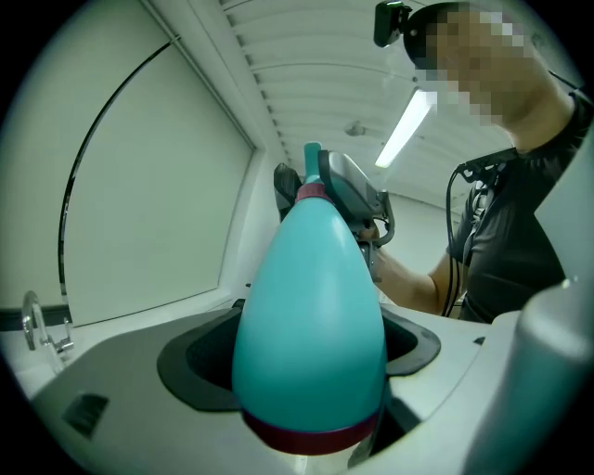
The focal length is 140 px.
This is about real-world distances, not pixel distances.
| spatial distance the spot at pixel column 296, row 140 to the spot at pixel column 298, row 140 | 0.03 meters |
| the spot at pixel column 298, row 140-the spot at pixel column 196, row 214 closer to camera | The spot at pixel column 196, row 214 |
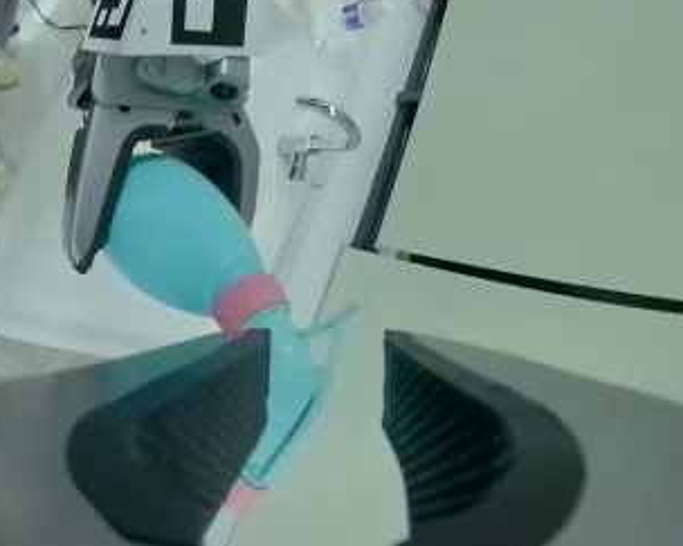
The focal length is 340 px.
| spatial distance the spot at pixel column 387, row 52 to the spot at pixel column 461, row 192 | 0.87 meters |
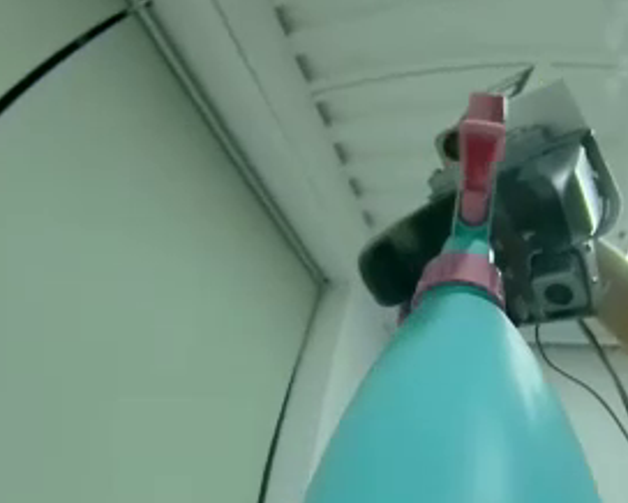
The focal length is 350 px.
| spatial distance the spot at pixel column 190, row 231 to the spot at pixel column 326, row 155 | 0.85 meters |
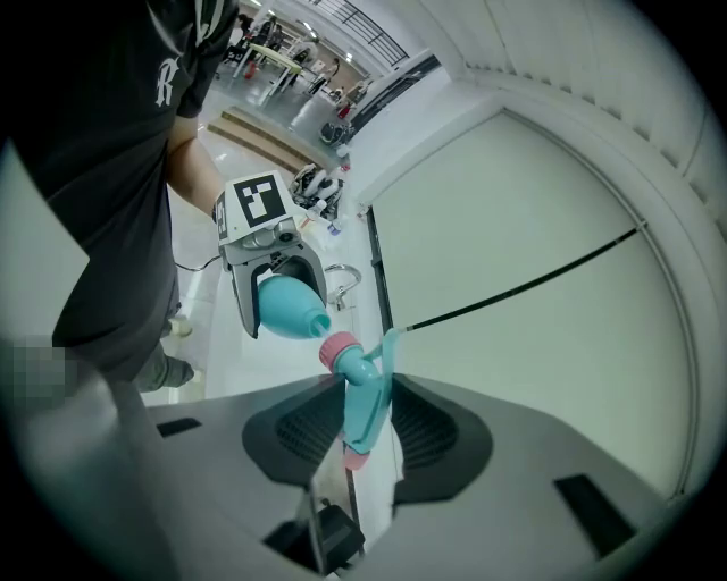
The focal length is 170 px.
| spatial distance the bottle @ column 292, row 305 to the spot at pixel column 475, row 262 | 1.30 meters |
